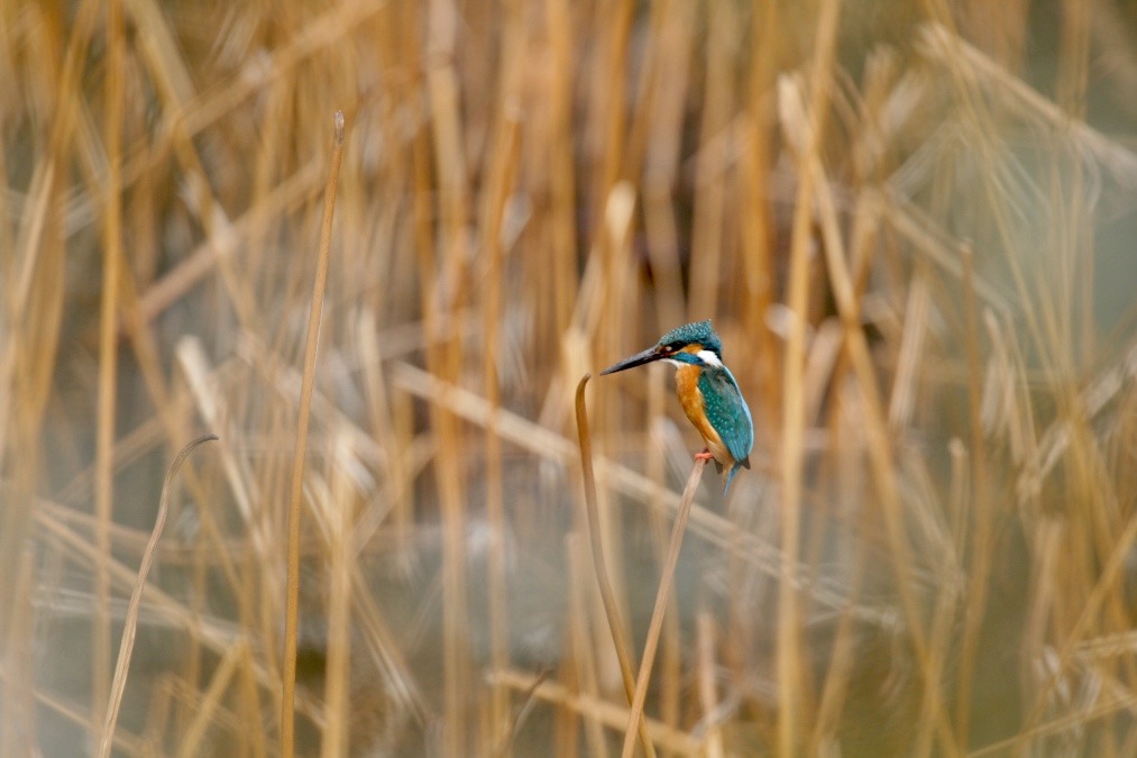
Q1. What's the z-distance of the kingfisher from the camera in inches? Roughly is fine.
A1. 39

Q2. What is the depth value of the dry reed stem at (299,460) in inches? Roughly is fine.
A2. 41

